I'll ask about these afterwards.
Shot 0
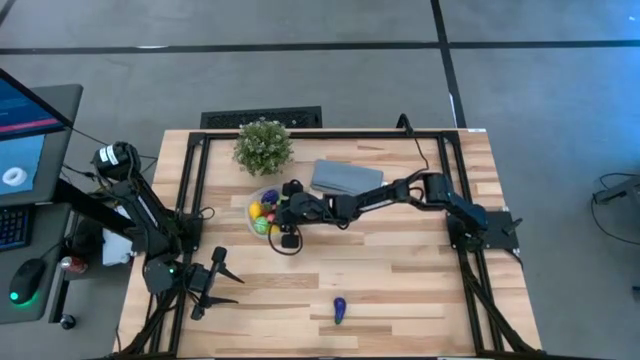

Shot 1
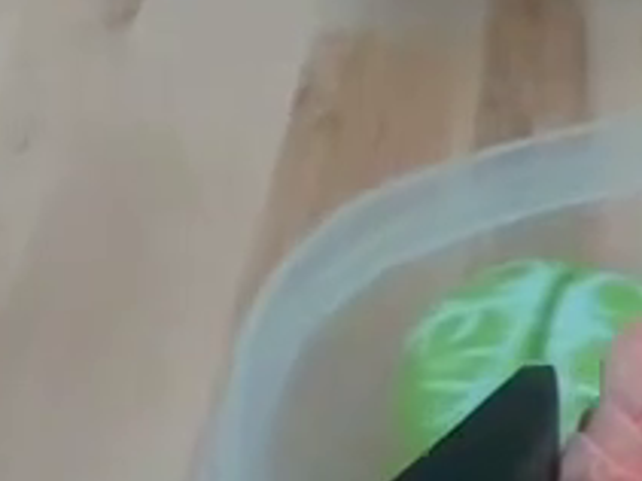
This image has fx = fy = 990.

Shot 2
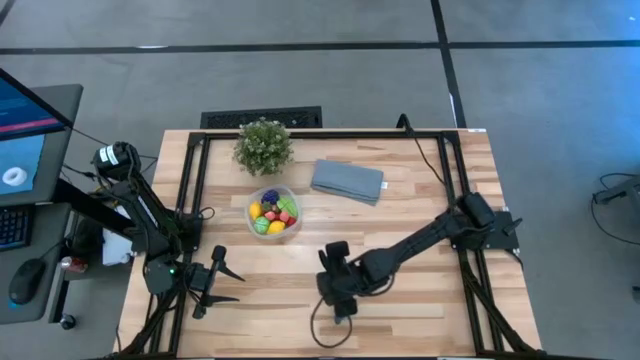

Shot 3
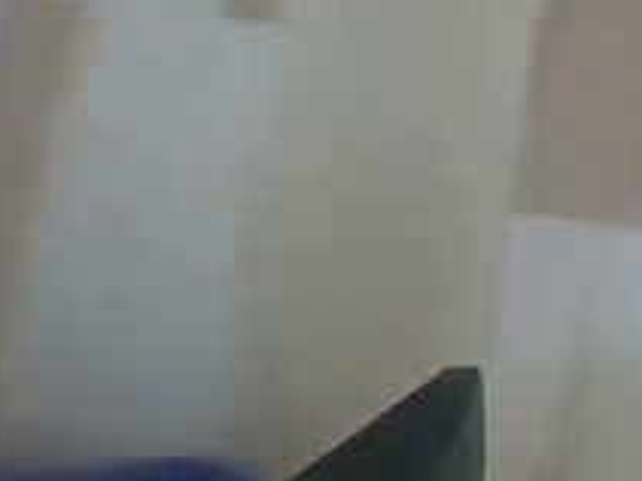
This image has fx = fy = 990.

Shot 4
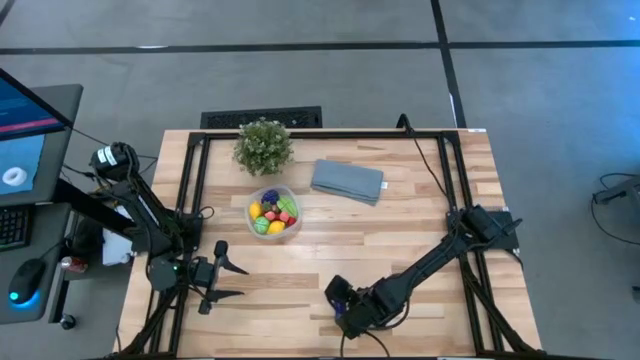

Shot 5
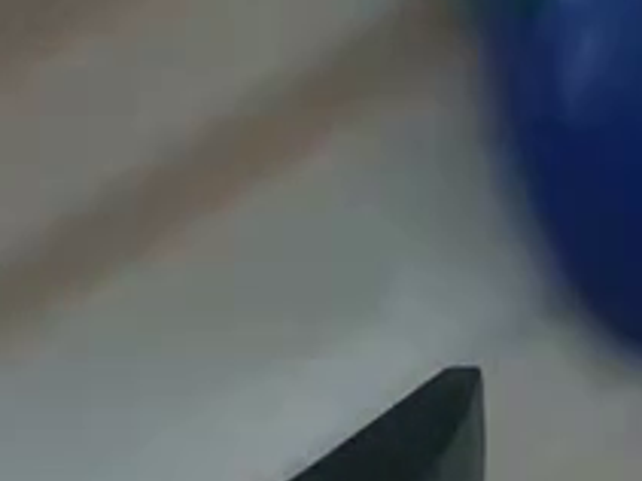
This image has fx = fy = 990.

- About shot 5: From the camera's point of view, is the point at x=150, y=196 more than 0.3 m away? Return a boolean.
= False
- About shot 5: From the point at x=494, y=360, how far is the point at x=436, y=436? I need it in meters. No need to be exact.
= 0.05
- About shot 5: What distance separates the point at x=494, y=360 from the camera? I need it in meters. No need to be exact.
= 0.13
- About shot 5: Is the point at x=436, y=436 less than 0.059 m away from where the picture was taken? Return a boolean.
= False
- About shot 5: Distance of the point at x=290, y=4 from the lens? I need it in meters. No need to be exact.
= 0.12
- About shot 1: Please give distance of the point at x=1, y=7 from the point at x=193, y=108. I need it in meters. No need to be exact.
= 0.06
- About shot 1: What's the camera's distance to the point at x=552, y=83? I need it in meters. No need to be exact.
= 0.25
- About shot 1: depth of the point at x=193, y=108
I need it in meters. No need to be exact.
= 0.24
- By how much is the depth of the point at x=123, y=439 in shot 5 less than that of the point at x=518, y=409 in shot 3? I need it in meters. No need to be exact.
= 0.03
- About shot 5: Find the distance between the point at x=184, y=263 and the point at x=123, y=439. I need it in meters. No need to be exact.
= 0.02
